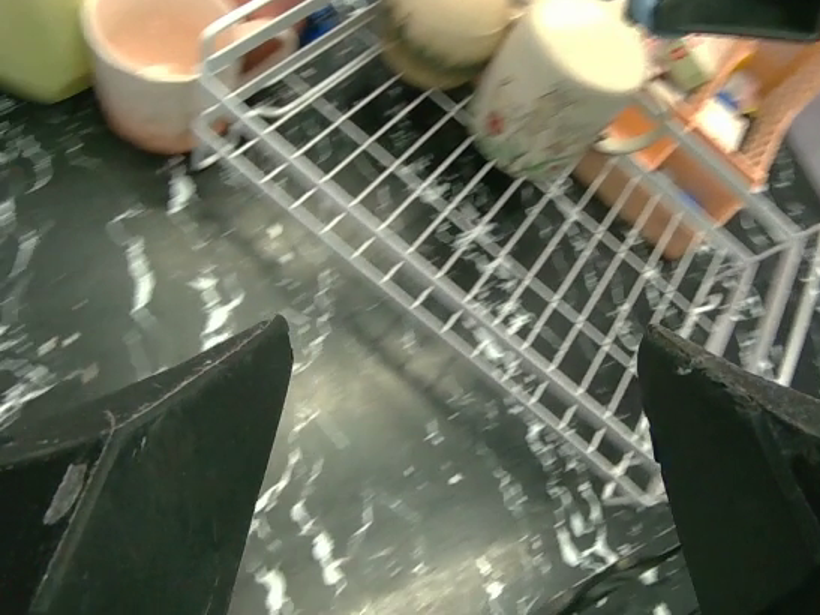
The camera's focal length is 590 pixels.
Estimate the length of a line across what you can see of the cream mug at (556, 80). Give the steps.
Real size ≈ 12.8 cm
Edges: (476, 93), (648, 67)
Size in the image = sqrt((648 - 476)^2 + (93 - 67)^2) = 174 px
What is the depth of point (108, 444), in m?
0.075
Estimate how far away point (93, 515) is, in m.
0.072
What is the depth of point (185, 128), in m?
0.388
